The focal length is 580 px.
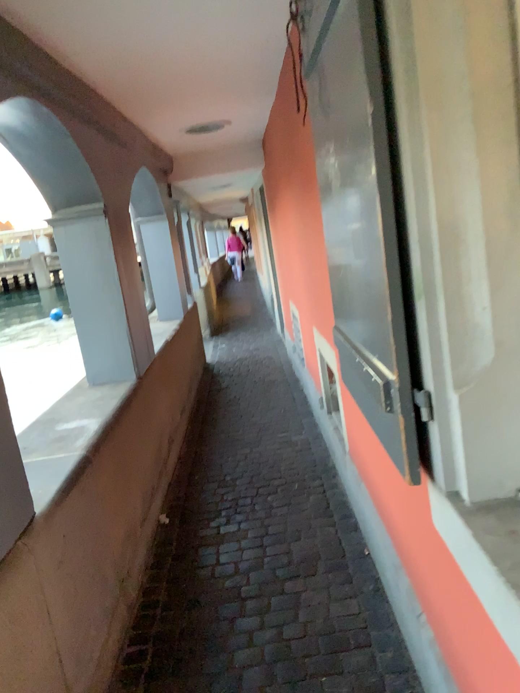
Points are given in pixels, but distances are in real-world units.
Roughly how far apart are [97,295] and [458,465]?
2.35 m

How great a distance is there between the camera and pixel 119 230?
3139mm

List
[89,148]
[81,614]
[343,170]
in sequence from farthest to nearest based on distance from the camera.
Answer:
[89,148] > [81,614] > [343,170]

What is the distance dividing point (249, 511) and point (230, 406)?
1668 millimetres

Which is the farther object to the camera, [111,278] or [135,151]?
[135,151]

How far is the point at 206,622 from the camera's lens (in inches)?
84.8

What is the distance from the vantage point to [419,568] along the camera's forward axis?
4.96 ft

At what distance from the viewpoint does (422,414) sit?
122cm

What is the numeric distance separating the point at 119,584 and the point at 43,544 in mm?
739

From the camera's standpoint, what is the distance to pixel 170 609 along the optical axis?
7.52 feet

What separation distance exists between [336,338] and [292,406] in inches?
102

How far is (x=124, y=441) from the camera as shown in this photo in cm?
269

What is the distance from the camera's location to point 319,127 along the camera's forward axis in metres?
1.68

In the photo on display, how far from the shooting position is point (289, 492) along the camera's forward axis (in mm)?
3094

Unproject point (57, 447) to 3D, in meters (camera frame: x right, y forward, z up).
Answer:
(-0.75, 2.15, -0.40)

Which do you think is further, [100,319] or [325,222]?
[100,319]

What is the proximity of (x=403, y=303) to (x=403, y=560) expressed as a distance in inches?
38.2

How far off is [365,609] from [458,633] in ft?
2.98

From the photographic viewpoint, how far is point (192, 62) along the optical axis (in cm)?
258

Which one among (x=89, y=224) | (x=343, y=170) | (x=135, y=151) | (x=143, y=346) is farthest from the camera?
(x=135, y=151)

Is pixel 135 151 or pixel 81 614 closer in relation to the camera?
pixel 81 614

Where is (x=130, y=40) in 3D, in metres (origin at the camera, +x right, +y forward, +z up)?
(-0.49, 2.21, 1.15)

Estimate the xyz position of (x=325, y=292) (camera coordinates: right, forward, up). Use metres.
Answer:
(0.37, 3.25, 0.26)
